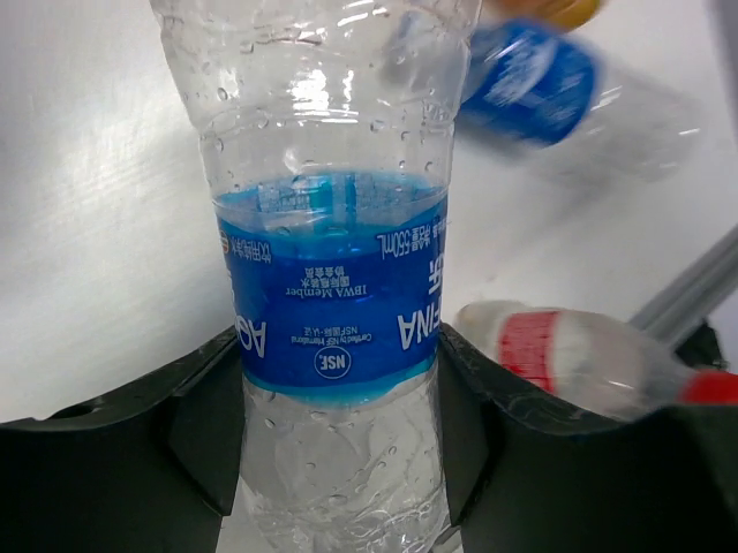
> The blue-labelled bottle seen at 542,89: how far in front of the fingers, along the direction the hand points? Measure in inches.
6.3 in
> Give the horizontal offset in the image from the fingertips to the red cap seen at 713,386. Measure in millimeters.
right by 144 mm
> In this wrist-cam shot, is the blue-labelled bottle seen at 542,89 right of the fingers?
yes
